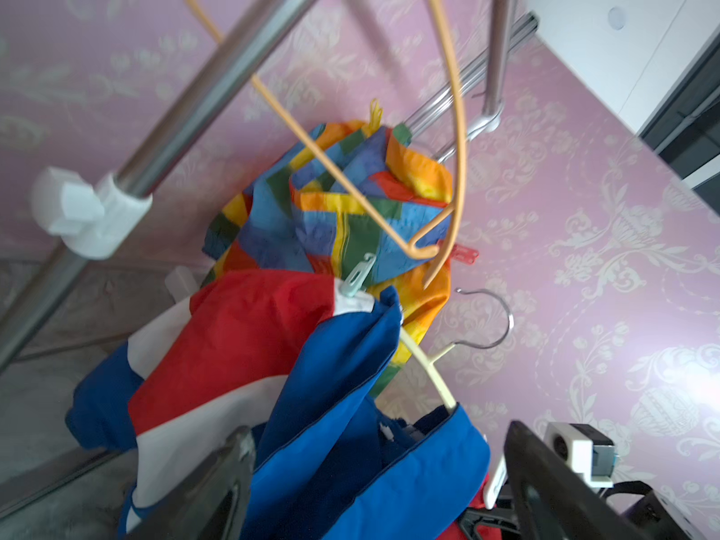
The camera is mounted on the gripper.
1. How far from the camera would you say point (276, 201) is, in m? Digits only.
0.541
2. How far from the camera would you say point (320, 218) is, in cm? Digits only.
44.1
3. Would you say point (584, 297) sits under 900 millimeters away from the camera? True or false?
True.
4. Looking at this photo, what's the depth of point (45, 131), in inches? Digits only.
16.4
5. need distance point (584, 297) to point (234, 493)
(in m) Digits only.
0.698
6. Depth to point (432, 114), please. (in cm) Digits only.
72.6
